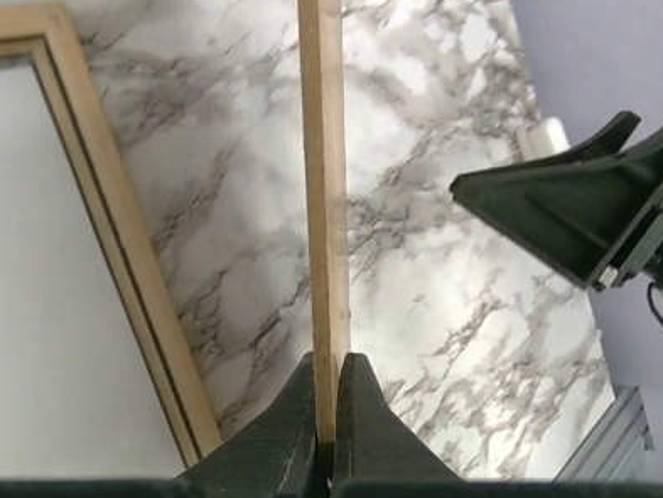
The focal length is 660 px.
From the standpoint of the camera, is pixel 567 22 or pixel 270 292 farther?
pixel 567 22

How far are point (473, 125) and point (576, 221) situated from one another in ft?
0.951

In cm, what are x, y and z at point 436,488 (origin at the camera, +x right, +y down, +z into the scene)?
(0.5, 1.2, 3.3)

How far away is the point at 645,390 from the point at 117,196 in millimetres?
656

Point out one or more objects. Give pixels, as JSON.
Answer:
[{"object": "plain brown board", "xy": [318, 124]}]

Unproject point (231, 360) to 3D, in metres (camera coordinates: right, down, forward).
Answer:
(-0.062, 0.071, 0.419)

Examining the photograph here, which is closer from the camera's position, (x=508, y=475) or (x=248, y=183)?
(x=248, y=183)

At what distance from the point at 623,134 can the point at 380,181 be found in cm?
18.3

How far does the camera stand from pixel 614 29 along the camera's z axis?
0.616 metres

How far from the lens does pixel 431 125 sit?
0.558m

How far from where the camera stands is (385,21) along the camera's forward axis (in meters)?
0.529

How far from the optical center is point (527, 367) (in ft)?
2.081

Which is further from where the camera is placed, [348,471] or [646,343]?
[646,343]

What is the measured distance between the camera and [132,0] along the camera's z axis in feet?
1.287

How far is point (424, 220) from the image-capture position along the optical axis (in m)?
0.547

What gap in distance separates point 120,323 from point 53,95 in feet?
0.405

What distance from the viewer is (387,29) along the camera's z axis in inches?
20.87

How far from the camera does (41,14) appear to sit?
33.8 centimetres
